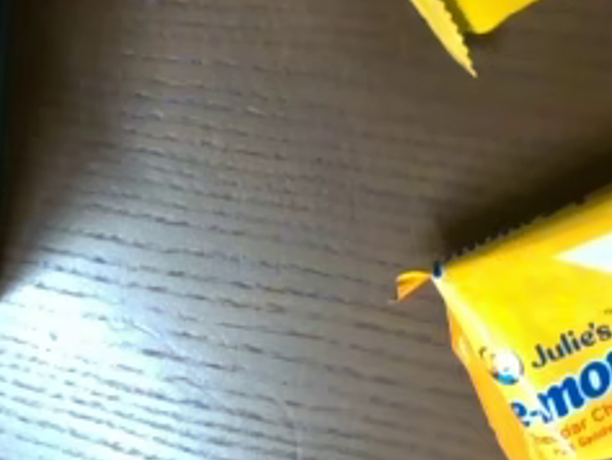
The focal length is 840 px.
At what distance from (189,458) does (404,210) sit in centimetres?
8.1

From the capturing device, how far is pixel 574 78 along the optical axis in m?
0.17

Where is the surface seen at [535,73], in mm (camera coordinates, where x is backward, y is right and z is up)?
(-172, 44, 30)

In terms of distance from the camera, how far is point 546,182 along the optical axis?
0.581 feet

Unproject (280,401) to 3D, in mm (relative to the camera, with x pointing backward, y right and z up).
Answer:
(-198, -6, -41)

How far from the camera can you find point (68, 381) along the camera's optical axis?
0.20 metres

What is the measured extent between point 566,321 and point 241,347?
7.2 centimetres

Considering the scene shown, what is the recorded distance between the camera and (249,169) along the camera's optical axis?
0.600 ft

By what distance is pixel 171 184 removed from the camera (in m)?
0.19

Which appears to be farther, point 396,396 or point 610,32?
point 396,396

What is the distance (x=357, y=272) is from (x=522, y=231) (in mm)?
39

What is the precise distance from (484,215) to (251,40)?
0.06 metres

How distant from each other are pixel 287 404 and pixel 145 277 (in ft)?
0.15

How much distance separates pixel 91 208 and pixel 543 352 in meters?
0.10

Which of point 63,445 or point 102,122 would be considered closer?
point 102,122

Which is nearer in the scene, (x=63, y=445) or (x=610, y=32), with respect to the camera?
(x=610, y=32)

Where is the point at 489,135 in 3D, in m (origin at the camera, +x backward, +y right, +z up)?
(-0.176, 0.036, 0.019)

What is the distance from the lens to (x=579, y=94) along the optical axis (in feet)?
0.56

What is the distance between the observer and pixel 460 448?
0.20 m

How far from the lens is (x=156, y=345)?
0.20 metres

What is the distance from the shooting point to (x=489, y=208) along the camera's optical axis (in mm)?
180
